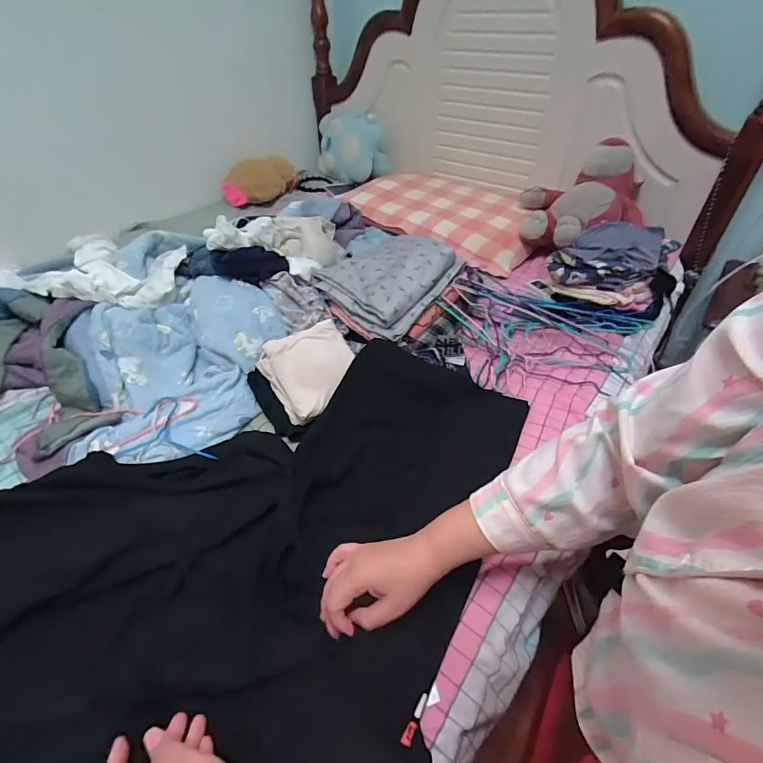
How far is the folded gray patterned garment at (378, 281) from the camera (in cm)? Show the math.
Opposite edges: (441, 243), (364, 331)
Real size ≈ 25.6 cm
Apparent size = √((441 − 364)² + (331 − 243)²) = 117 px
Focal length ≈ 410 px
Depth = focal length × real size / apparent size = 410 × 25.6 / 117 = 89.7 cm
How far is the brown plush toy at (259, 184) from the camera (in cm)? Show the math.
Opposite edges: (222, 185), (297, 176)
Real size ≈ 28.3 cm
Apparent size = √((297 − 222)² + (185 − 176)²) = 76 px
Depth = focal length × real size / apparent size = 410 × 28.3 / 76 = 152.7 cm
